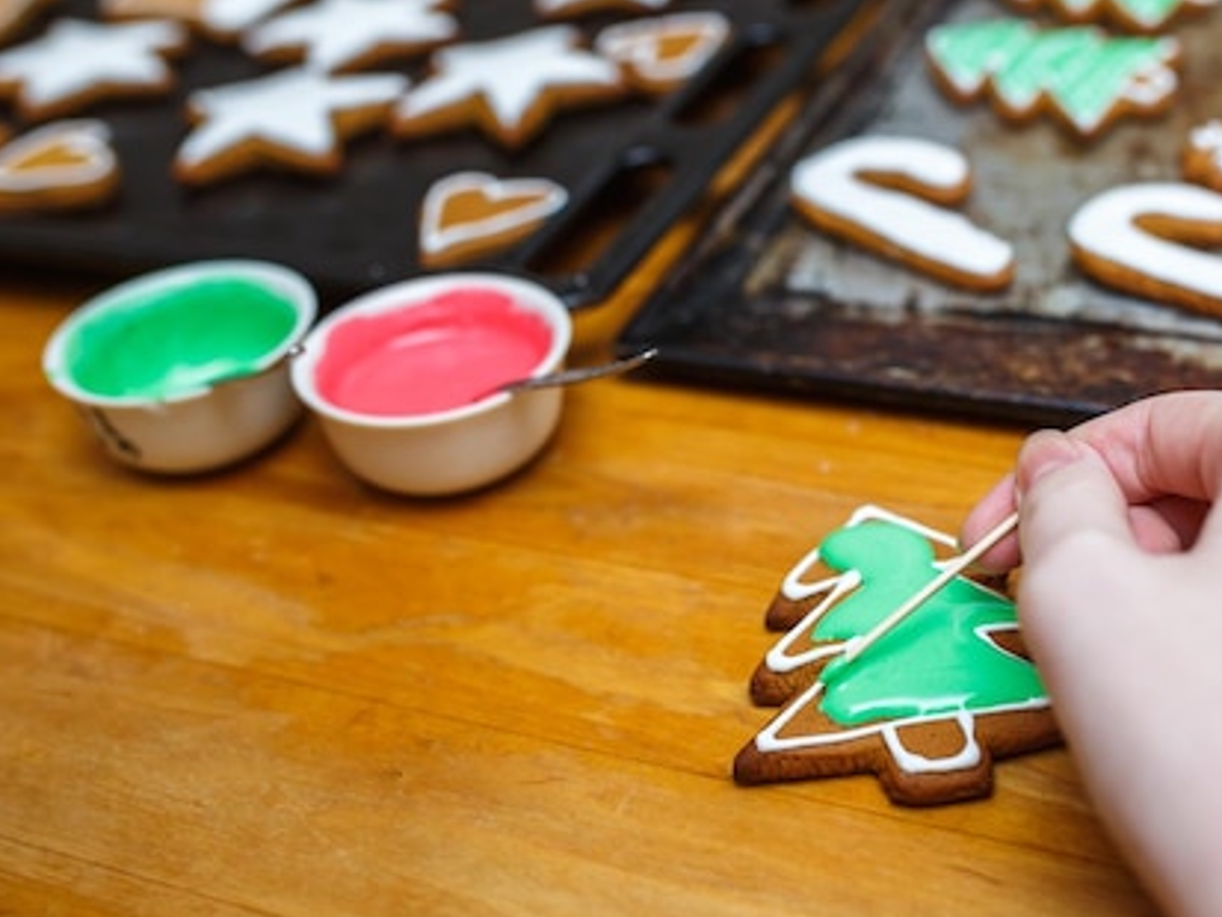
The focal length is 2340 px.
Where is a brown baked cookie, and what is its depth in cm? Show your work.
Pixel: (892, 675)
Edge pixels: (770, 607), (1042, 746)
Size in the image = sqrt((1042 - 770)^2 + (746 - 607)^2) = 305 px
Real size: about 7.0 cm
Depth = focal length * real size / size in the image = 2340 * 7.0 / 305 = 53.7 cm
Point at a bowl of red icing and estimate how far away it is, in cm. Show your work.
Pixel: (436, 380)
Edge pixels: (309, 406), (566, 350)
Size in the image = sqrt((566 - 309)^2 + (406 - 350)^2) = 263 px
Real size: about 6.9 cm
Depth = focal length * real size / size in the image = 2340 * 6.9 / 263 = 61.4 cm
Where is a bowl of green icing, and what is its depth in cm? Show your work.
Pixel: (184, 362)
Edge pixels: (66, 397), (312, 323)
Size in the image = sqrt((312 - 66)^2 + (397 - 323)^2) = 257 px
Real size: about 7.0 cm
Depth = focal length * real size / size in the image = 2340 * 7.0 / 257 = 63.7 cm
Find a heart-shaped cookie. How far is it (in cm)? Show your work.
Pixel: (483, 214)
Edge pixels: (418, 238), (566, 190)
Size in the image = sqrt((566 - 418)^2 + (238 - 190)^2) = 156 px
Real size: about 4.6 cm
Depth = focal length * real size / size in the image = 2340 * 4.6 / 156 = 69.0 cm
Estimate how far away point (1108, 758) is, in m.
0.47
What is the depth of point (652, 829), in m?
0.52
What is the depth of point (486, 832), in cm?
52.3
